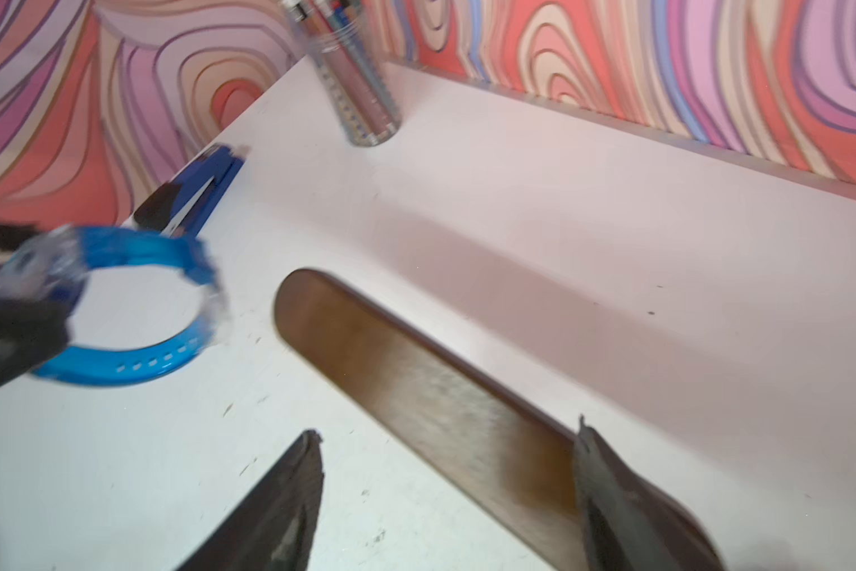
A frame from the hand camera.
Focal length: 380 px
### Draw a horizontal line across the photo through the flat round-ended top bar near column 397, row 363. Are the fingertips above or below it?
The fingertips appear below the flat round-ended top bar near column 397, row 363 in the photo.

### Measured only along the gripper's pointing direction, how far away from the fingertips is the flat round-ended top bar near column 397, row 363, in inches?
3.3 inches ahead.

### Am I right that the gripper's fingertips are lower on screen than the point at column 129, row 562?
No.

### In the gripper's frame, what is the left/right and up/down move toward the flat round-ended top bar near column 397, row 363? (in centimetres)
Move 3.0 centimetres left and 5.6 centimetres down.

